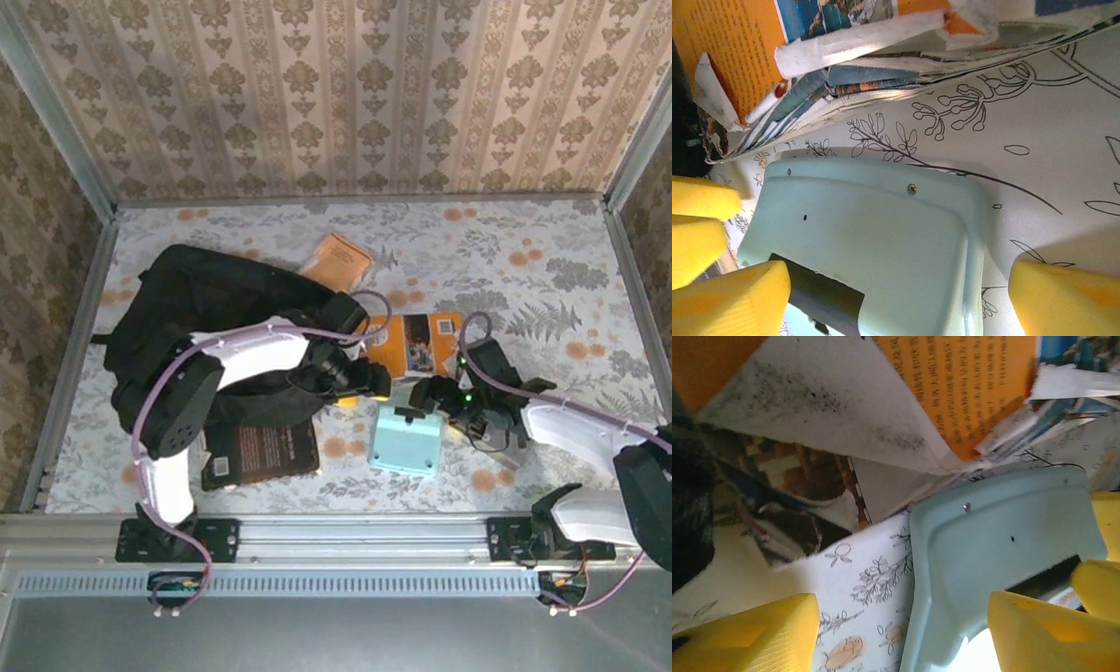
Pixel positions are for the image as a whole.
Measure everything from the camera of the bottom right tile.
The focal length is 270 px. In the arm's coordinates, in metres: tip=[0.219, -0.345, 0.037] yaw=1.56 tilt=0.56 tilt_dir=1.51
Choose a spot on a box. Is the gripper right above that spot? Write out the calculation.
Box: at (1001, 539)
Where the gripper would land: (873, 567)
Gap right in the picture ≈ 0.051 m
Gap up in the picture ≈ 0.006 m
Picture right, in the arm's axes = (cos(yaw), sin(yaw)) = (cos(1.56), sin(1.56)) = (0.011, 1.000)
Picture up, in the arm's axes = (-sin(yaw), cos(yaw)) = (-1.000, 0.011)
Move = gap right × picture right + gap up × picture up = 0.051 × (0.011, 1.000) + 0.006 × (-1.000, 0.011) = (-0.005, 0.051) m
New position = tip + move = (0.219, -0.345) + (-0.005, 0.051) = (0.214, -0.294) m
Distance to move = √((-0.005)² + 0.051²) = 0.051 m
Lined up (within 0.02 m)? 0.051 ≥ 0.02, so no
